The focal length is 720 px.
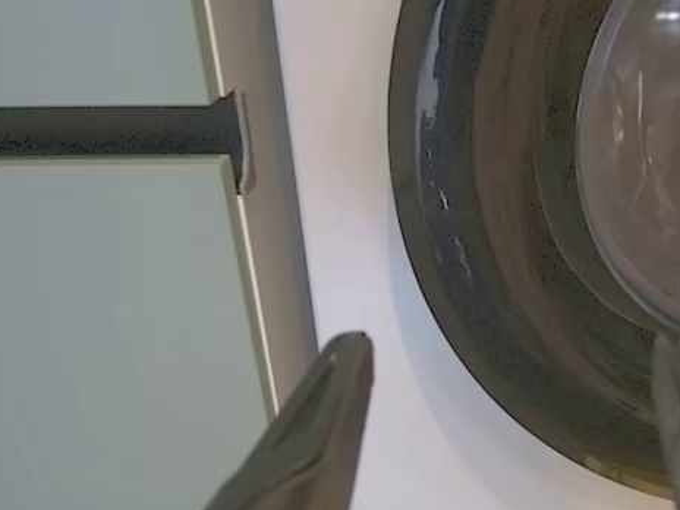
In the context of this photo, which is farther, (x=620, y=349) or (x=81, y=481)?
(x=81, y=481)

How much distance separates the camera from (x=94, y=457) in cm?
52.8

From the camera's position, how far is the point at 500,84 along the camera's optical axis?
1.103 feet

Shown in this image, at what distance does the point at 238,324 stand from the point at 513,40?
237 millimetres

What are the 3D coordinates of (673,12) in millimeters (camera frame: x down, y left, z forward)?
(-123, -165, 335)

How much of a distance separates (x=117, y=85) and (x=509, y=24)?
0.653 feet

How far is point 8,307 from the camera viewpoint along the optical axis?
0.47 meters

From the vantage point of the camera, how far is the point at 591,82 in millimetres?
350

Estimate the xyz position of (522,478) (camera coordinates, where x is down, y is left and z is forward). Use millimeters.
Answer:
(155, -123, 480)

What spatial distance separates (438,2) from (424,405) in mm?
255

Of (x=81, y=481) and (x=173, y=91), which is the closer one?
(x=173, y=91)

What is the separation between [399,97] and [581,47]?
0.306 ft

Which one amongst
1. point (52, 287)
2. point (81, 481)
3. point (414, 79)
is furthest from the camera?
point (81, 481)

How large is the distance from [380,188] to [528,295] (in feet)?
0.33

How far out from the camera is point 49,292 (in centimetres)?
46.5

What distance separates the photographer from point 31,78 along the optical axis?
15.71 inches

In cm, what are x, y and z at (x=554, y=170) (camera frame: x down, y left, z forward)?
(-4.4, -11.0, 36.4)

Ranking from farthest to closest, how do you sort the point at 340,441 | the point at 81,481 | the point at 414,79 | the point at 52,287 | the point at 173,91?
the point at 81,481 > the point at 52,287 > the point at 173,91 > the point at 414,79 > the point at 340,441

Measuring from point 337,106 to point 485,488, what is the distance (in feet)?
0.93

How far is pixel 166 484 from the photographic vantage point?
53.2 cm

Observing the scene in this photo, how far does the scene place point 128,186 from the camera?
0.42 m

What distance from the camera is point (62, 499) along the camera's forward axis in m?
0.55
